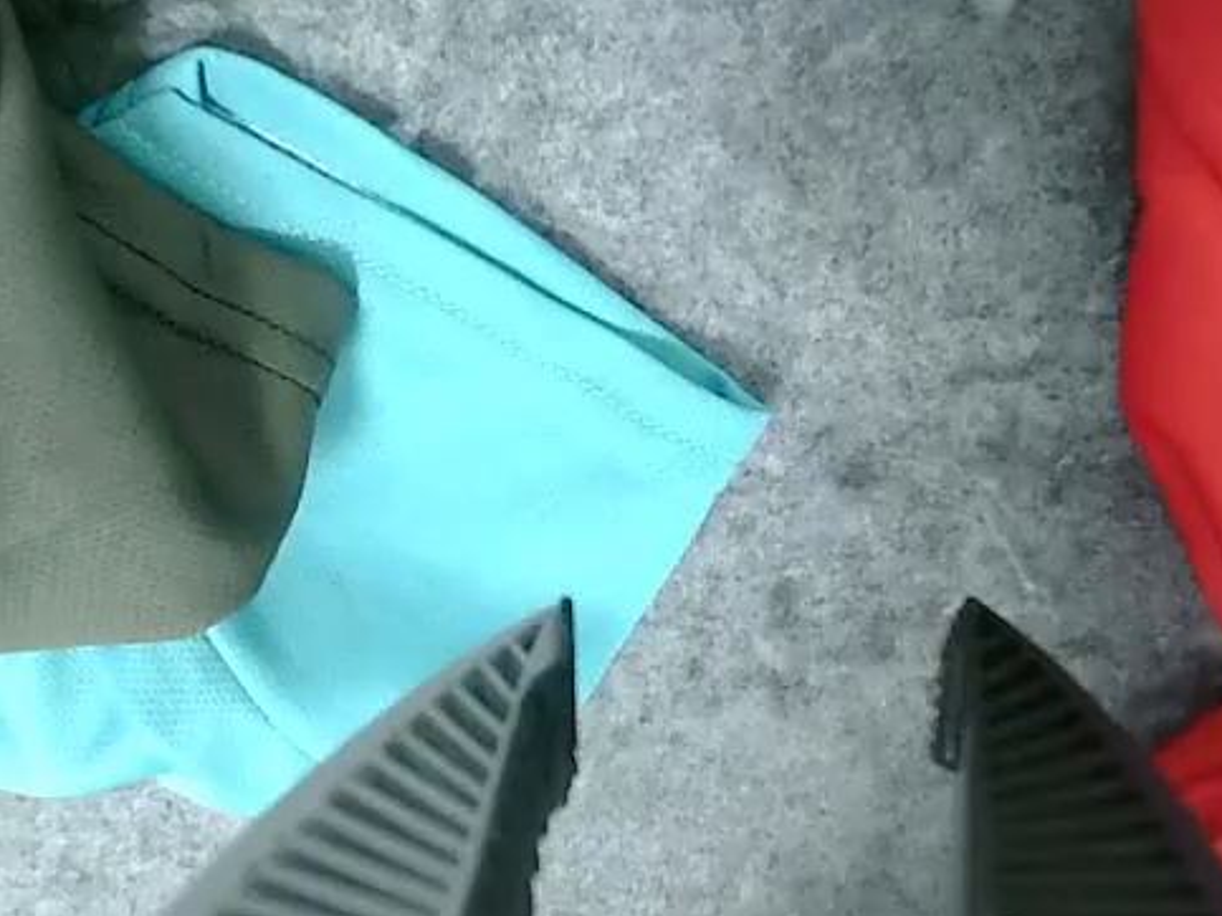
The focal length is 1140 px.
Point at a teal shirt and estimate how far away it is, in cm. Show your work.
Location: (481, 446)
Endpoints: (221, 811), (457, 181)
Size in pixels = sqrt((457 - 221)**2 + (811 - 181)**2) = 673 px
Real size ~ 11.7 cm
Depth = focal length * real size / size in pixels = 1140 * 11.7 / 673 = 19.8 cm
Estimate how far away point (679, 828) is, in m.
0.23
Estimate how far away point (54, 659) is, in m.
0.19
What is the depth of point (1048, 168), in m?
0.19
